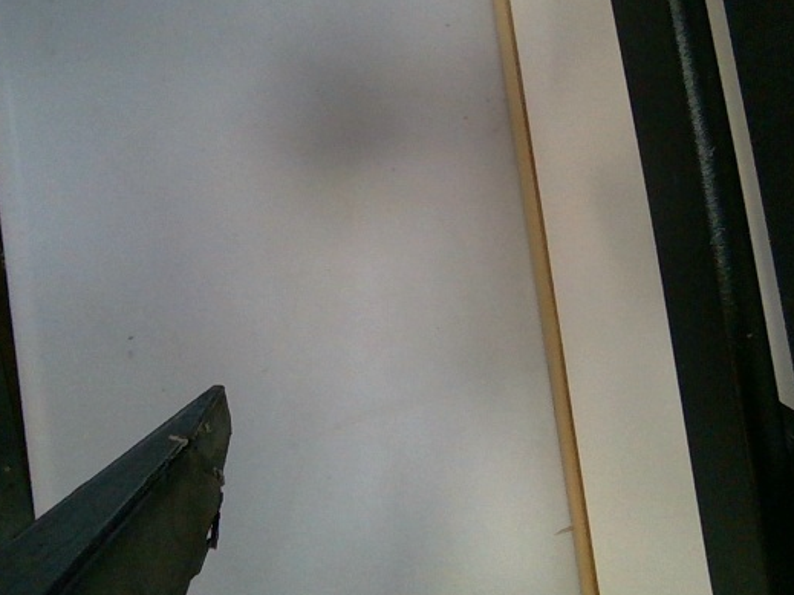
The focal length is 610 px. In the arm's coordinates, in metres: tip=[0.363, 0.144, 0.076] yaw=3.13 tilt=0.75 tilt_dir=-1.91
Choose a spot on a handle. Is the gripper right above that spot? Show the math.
Handle: at (664, 202)
Spot straight below the gripper: (335, 388)
Gap right in the picture ≈ 0.022 m
Gap up in the picture ≈ 0.030 m
Picture right, in the arm's axes = (cos(yaw), sin(yaw)) = (cos(3.13), sin(3.13)) = (-1.000, 0.012)
Picture up, in the arm's axes = (-sin(yaw), cos(yaw)) = (-0.012, -1.000)
Move = gap right × picture right + gap up × picture up = 0.022 × (-1.000, 0.012) + 0.030 × (-0.012, -1.000) = (-0.022, -0.030) m
New position = tip + move = (0.363, 0.144) + (-0.022, -0.030) = (0.341, 0.114) m
Distance to move = √((-0.022)² + (-0.030)²) = 0.037 m
Lined up (within 0.02 m)? 0.037 ≥ 0.02, so no
